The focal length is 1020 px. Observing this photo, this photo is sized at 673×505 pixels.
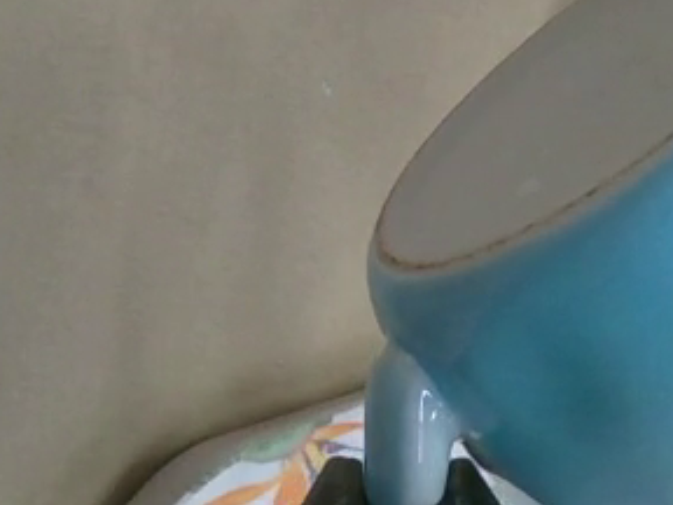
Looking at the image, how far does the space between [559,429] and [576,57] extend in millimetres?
50

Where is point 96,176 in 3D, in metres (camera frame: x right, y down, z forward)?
(-0.047, -0.014, 0.208)

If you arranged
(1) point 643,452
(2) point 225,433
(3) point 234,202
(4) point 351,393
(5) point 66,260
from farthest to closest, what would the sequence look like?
(4) point 351,393 → (2) point 225,433 → (3) point 234,202 → (5) point 66,260 → (1) point 643,452

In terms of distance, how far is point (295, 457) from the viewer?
0.288m

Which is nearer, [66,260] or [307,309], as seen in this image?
[66,260]

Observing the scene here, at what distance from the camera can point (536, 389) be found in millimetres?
104

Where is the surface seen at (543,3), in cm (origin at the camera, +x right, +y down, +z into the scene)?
(6.1, -7.1, 30.0)

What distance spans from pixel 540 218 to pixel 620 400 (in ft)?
0.066

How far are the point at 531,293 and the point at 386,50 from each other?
0.542 ft

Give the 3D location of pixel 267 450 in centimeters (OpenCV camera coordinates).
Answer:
(-1.8, 5.4, 27.4)

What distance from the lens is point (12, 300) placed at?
0.204 meters

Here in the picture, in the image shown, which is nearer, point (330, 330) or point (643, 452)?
point (643, 452)

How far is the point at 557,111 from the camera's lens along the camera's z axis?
12.0cm

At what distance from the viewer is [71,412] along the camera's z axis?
0.741 ft

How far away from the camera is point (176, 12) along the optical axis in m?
0.208

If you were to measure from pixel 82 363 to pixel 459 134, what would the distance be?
120 millimetres

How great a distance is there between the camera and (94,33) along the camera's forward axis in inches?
7.75

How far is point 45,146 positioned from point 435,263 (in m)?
0.108

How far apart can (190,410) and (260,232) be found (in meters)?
0.048

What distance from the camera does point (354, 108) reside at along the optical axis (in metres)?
0.257

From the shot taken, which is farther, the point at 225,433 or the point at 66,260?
the point at 225,433

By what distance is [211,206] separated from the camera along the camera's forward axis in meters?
0.234

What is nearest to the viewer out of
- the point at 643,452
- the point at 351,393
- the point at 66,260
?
the point at 643,452
